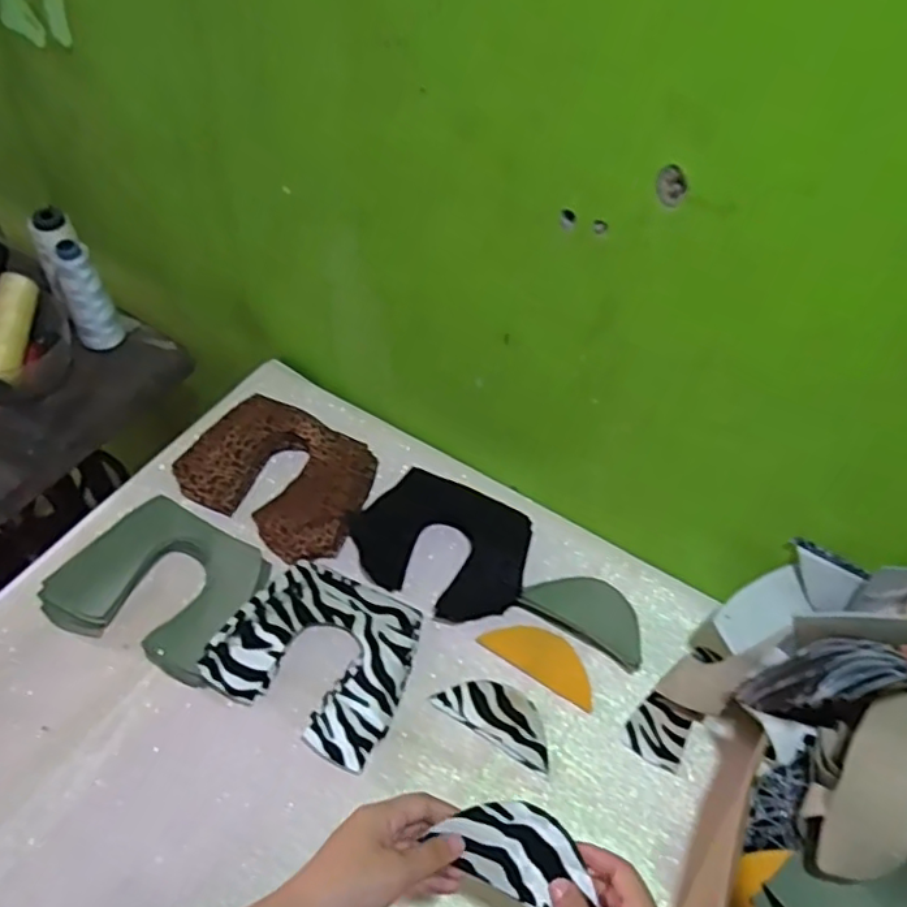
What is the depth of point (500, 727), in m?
0.614
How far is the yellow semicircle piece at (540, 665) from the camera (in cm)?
64.8
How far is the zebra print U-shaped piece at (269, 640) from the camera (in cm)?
61.9
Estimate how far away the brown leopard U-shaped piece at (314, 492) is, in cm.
71.1
